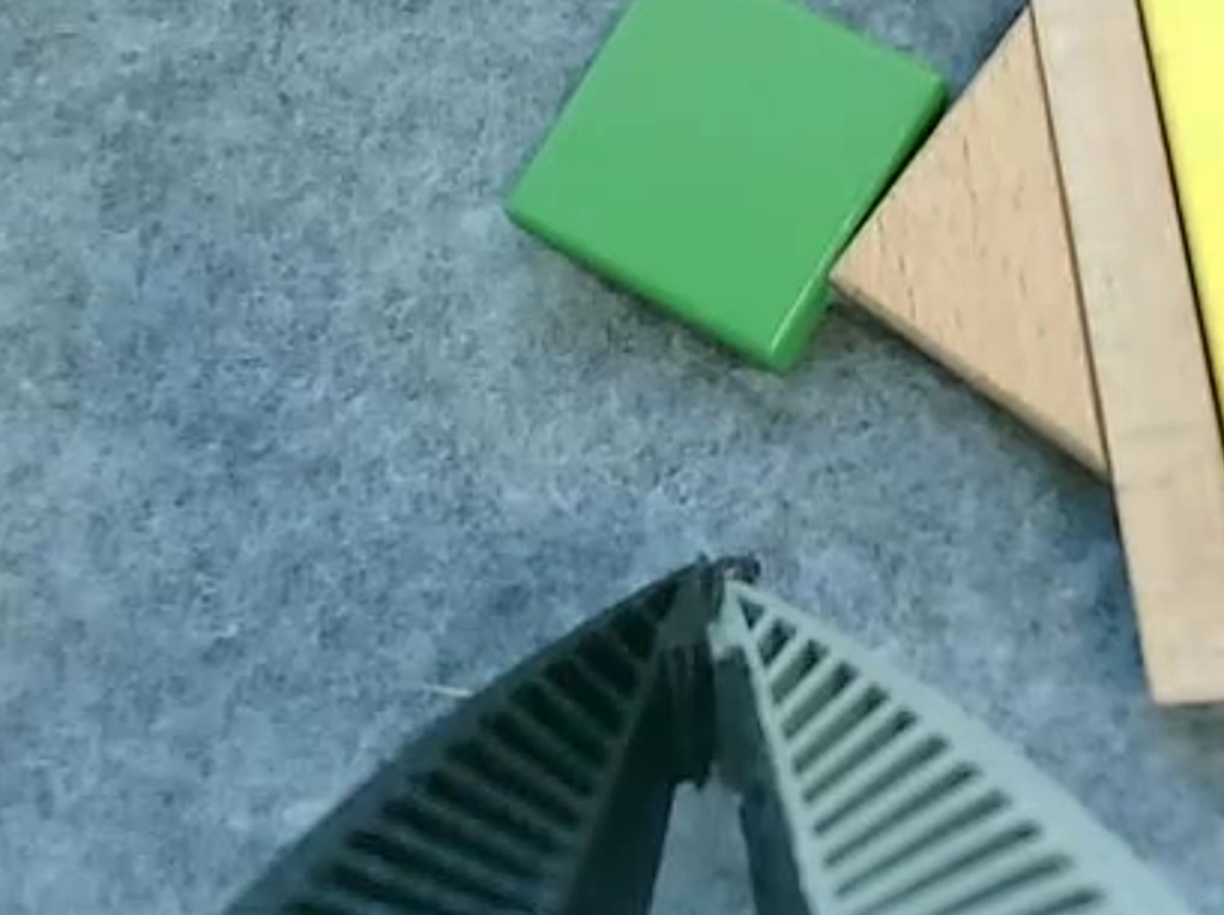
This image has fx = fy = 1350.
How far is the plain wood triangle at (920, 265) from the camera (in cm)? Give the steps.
Real size ≈ 2.4 cm
Edges: (832, 280), (1065, 241)
Size in the image = sqrt((1065 - 832)^2 + (280 - 241)^2) = 236 px
Distance = focal length * real size / size in the image = 1350 * 2.4 / 236 = 13.7 cm
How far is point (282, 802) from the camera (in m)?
0.16
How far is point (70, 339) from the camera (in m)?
0.18
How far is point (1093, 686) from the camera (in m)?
0.14
